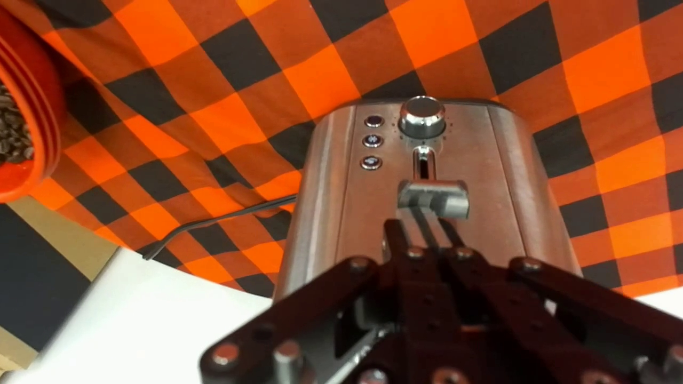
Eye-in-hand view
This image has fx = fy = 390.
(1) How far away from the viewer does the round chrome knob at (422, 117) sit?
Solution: Estimated at 219 millimetres.
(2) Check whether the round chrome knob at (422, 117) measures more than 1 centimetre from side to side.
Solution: Yes.
